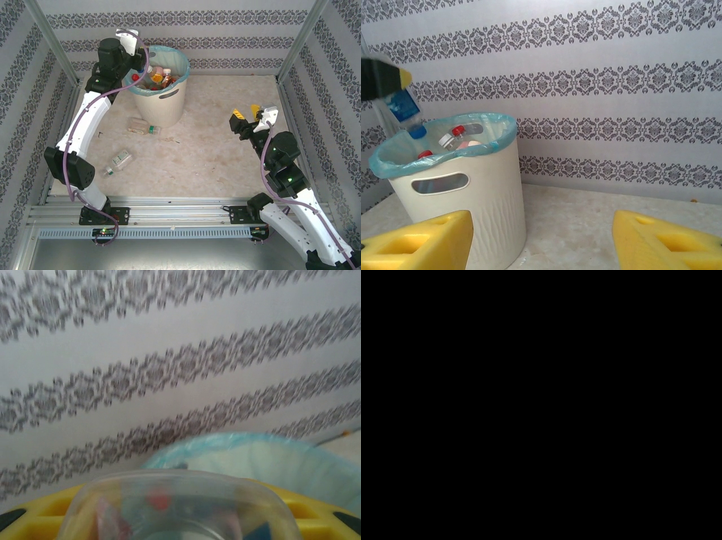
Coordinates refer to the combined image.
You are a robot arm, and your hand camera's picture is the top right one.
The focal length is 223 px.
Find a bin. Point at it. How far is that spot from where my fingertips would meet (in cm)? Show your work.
Where the fingertips would meet: pixel (543, 220), depth: about 9.3 cm
Bin: pixel (463, 197), depth: about 37.1 cm
Forward = object depth - fingertip depth = 37.1 - 9.3 = 27.8 cm
Right of the fingertips: about -13.2 cm
Down from the fingertips: about 6.5 cm
Straight-line distance = sqrt(forward^2 + right^2 + down^2) = sqrt(27.8^2 + (-13.2)^2 + 6.5^2) = 31.5 cm
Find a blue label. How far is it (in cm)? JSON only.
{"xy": [402, 107], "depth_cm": 38.3}
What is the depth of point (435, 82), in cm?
73.7
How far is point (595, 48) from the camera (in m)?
0.548
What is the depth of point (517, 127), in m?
0.436
